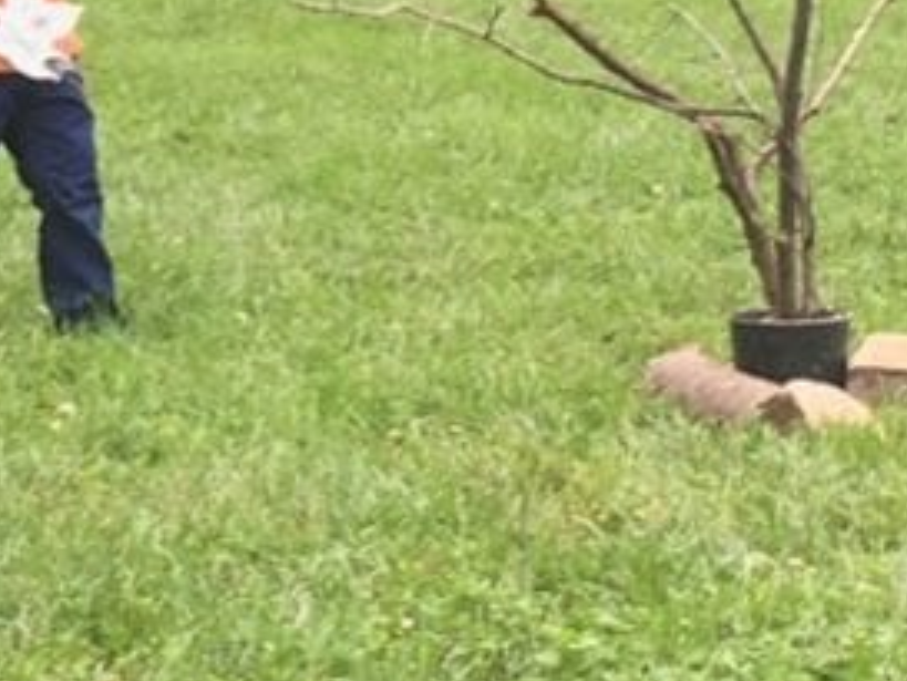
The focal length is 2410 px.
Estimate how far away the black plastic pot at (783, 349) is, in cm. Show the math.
Edges: (728, 343), (851, 351)
True size: about 21.7 cm
Apparent size = sqrt((851 - 728)^2 + (351 - 343)^2) = 123 px
Depth = focal length * true size / apparent size = 2410 * 21.7 / 123 = 425.2 cm
